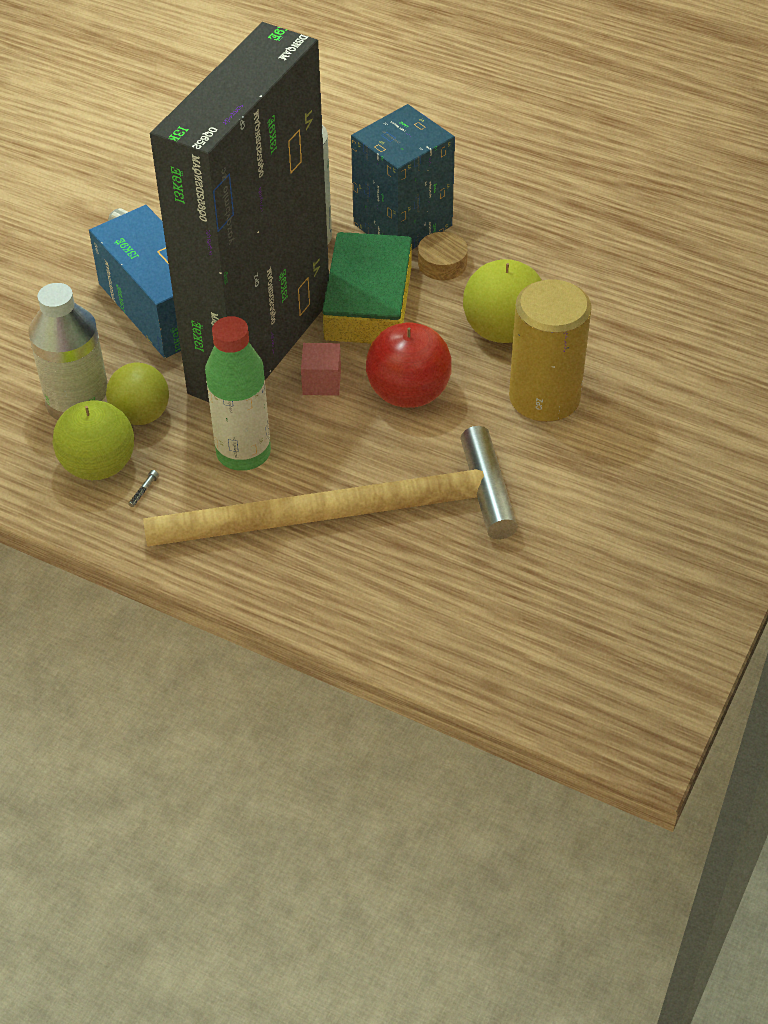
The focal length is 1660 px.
From the viewpoint of this photo, the ball seen at column 138, row 392 is one hundred forty-eight centimetres away.
The photo places the point at column 682, row 386 at a depth of one hundred fifty-five centimetres.
The ball seen at column 138, row 392 and the hammer seen at column 356, row 501 are twenty-two centimetres apart.
The depth of the box seen at column 403, row 176 exceeds that of the point at column 230, row 172 by twenty-five centimetres.
From where the picture was taken, the hammer seen at column 356, row 501 is about one hundred forty-four centimetres away.
